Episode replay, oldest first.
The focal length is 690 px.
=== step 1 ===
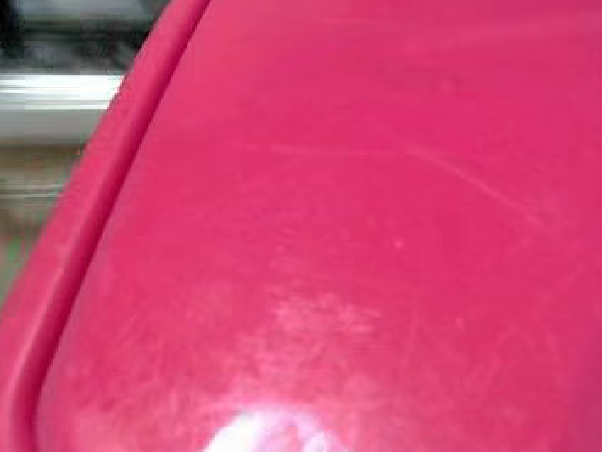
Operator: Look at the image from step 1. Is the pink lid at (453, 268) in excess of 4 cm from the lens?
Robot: yes
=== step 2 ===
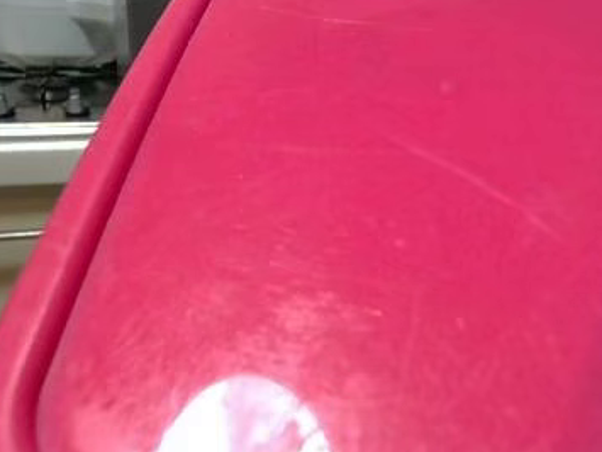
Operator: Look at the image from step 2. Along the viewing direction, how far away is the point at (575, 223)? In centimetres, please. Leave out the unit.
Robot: 7.7
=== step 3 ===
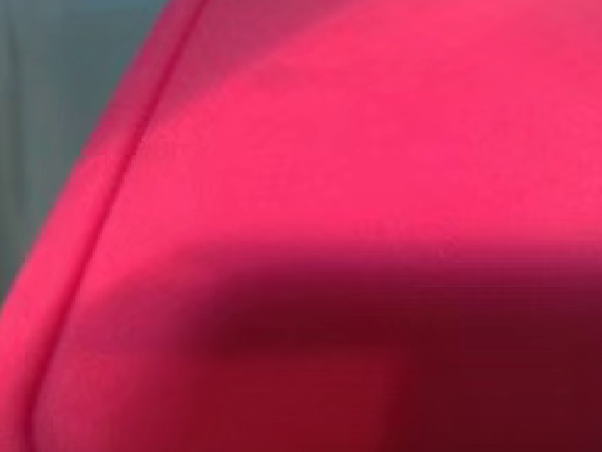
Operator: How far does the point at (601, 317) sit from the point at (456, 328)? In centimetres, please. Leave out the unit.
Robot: 1.4
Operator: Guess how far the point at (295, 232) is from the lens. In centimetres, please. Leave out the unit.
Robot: 7.0
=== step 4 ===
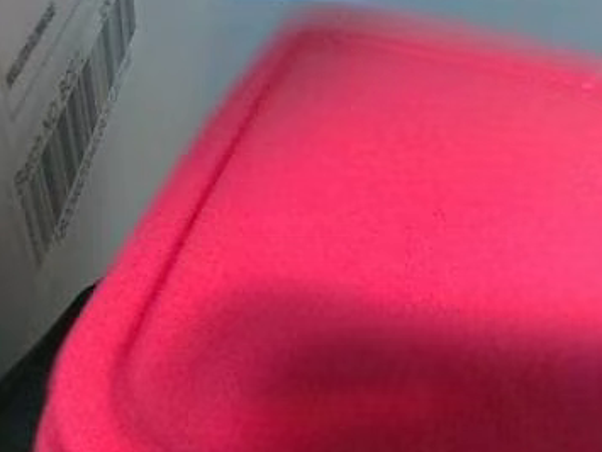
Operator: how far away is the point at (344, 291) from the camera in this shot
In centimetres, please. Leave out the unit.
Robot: 6.3
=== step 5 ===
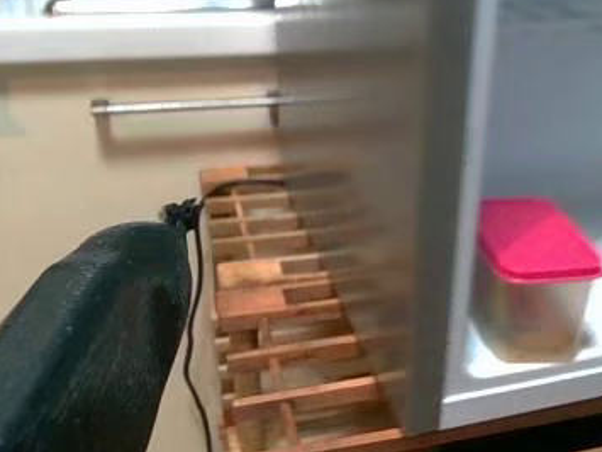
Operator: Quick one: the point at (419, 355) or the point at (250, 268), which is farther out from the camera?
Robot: point at (250, 268)
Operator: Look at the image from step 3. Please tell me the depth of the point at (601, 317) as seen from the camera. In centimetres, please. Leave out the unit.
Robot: 6.3
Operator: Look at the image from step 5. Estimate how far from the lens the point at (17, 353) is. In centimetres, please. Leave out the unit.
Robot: 6.7
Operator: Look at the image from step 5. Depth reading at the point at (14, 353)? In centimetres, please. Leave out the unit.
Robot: 6.8
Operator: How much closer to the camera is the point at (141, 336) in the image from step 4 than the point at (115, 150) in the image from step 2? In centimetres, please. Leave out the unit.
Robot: 2.1
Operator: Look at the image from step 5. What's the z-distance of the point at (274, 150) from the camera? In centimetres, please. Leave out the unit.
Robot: 77.3
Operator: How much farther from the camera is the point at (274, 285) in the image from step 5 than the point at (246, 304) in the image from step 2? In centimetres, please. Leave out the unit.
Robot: 49.8
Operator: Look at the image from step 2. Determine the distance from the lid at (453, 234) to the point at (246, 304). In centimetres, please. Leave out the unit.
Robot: 2.4
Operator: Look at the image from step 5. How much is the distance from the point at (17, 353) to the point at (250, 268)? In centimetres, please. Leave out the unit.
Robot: 52.7
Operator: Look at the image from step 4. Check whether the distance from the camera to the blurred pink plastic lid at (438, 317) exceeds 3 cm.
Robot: yes
